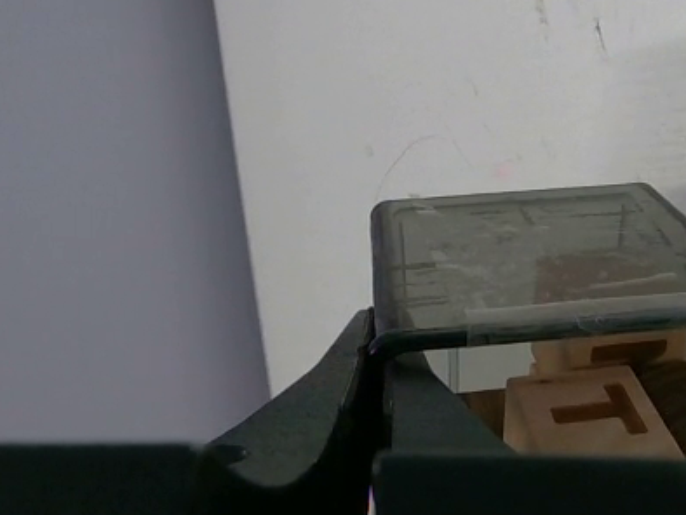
| 3D dist the spot at x=404, y=9 to the spot at x=540, y=103 | 94 millimeters. |
| dist the spot at x=107, y=228 to the spot at x=246, y=32 | 163 millimeters. |
| spatial distance the spot at x=39, y=263 to the spot at x=650, y=138 | 387 millimeters. |
| the spot at x=430, y=213 depth | 167 millimeters. |
| farther object (the spot at x=650, y=138 | the spot at x=39, y=263) | The spot at x=39, y=263. |
| the spot at x=404, y=9 camera depth | 310 millimeters. |
